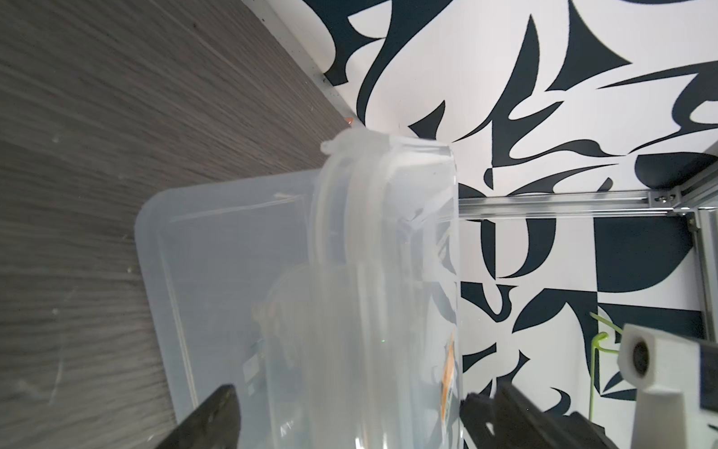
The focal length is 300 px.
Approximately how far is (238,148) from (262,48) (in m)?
0.068

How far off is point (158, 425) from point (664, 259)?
0.715m

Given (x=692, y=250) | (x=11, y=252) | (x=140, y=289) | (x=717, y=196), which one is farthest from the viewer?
(x=692, y=250)

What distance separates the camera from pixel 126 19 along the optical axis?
0.400 feet

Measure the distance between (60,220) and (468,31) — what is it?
28.3 centimetres

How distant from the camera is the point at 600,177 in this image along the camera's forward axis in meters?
0.480

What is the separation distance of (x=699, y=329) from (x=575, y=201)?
25.6cm

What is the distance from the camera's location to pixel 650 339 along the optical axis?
163 mm

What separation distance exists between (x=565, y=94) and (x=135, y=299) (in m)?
0.390

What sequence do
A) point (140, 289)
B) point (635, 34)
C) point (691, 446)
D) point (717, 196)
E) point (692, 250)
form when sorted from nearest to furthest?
point (140, 289) < point (691, 446) < point (635, 34) < point (717, 196) < point (692, 250)

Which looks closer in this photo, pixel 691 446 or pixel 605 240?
pixel 691 446

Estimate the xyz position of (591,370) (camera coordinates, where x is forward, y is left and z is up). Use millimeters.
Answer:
(519, -404, -238)

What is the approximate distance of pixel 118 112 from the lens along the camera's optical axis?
11.8 centimetres

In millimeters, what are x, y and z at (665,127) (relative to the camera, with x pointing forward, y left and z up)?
(346, -351, 104)

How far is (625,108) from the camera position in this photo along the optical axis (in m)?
0.323

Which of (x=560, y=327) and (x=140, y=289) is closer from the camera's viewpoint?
(x=140, y=289)

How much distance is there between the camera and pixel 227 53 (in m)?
0.169

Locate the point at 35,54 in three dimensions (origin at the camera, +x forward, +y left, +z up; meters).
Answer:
(0.097, 0.103, 0.050)

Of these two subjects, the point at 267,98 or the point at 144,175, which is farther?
the point at 267,98

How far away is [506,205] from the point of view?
0.609m

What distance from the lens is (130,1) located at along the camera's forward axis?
0.123 metres

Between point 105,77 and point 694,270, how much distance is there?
29.71 inches

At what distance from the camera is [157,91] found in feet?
0.436
